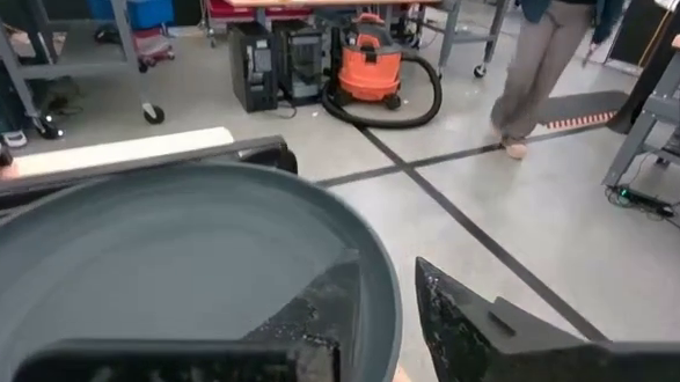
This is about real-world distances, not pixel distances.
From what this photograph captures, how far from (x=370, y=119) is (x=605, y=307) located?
1670mm

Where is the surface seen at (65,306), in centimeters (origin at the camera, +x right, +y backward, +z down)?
(-12.9, -17.5, 5.4)

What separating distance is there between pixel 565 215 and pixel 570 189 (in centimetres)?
27.8

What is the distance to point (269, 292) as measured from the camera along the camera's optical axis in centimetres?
19.0

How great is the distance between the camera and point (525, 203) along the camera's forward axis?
1910 millimetres

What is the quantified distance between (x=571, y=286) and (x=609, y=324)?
0.605 ft

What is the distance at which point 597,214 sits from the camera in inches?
73.70

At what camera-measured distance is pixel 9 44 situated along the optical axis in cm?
200.5

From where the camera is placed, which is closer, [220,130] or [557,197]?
[220,130]

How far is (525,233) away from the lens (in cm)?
172.6

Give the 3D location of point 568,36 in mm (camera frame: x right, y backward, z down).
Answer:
(1128, -1831, -764)

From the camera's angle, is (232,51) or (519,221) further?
(232,51)

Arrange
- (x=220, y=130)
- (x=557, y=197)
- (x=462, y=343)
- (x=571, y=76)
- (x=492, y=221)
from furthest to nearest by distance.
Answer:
1. (x=571, y=76)
2. (x=557, y=197)
3. (x=492, y=221)
4. (x=220, y=130)
5. (x=462, y=343)

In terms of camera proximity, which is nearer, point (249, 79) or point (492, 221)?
point (492, 221)

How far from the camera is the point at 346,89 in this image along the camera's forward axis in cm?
274.6

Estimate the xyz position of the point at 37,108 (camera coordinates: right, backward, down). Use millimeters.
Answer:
(-1754, -2186, -480)

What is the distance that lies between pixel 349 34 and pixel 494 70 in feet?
5.500

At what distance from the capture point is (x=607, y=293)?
146.0cm

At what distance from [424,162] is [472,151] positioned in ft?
1.191

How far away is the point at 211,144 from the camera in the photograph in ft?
1.953

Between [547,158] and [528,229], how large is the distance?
791mm

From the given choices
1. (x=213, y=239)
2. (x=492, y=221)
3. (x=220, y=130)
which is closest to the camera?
(x=213, y=239)

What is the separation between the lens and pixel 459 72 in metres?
3.452
